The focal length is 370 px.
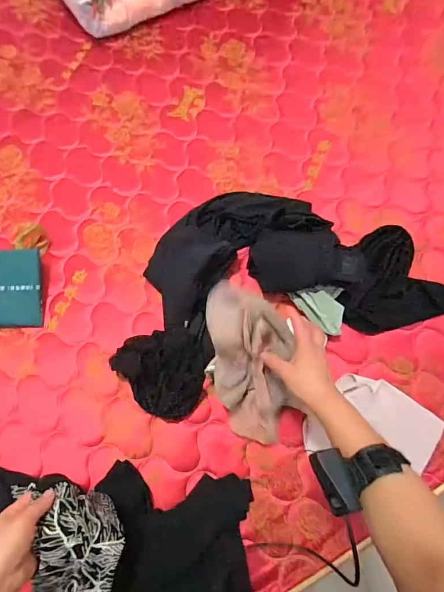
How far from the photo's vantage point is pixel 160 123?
3.113 feet

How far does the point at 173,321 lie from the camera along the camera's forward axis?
0.708 metres

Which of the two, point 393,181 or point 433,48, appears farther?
point 433,48

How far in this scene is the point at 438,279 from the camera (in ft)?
2.585

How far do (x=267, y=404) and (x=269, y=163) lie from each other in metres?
0.570

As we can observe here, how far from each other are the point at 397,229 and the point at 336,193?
0.547ft

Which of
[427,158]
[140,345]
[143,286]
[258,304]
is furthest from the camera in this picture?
[427,158]

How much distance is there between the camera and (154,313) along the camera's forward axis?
722 millimetres

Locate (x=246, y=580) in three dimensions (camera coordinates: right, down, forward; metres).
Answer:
(0.037, 0.454, 0.515)

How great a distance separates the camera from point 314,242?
2.472 ft

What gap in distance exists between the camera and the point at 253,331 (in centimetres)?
56.3

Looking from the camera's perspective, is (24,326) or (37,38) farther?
(37,38)

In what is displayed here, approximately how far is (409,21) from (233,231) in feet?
2.559

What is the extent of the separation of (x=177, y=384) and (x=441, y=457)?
1.553 feet

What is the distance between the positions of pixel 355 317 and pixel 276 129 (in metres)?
0.493

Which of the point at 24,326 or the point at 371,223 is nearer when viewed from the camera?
the point at 24,326

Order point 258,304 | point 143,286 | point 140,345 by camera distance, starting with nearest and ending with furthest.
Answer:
point 258,304
point 140,345
point 143,286

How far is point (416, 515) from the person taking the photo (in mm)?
344

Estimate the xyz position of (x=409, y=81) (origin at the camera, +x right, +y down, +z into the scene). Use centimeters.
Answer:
(44.7, -50.0, 103.4)

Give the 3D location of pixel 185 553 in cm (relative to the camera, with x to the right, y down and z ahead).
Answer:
(-6.1, 42.2, 52.6)

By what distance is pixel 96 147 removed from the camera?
3.001 ft

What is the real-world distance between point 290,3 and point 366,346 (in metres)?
0.931

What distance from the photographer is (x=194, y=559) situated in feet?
1.715
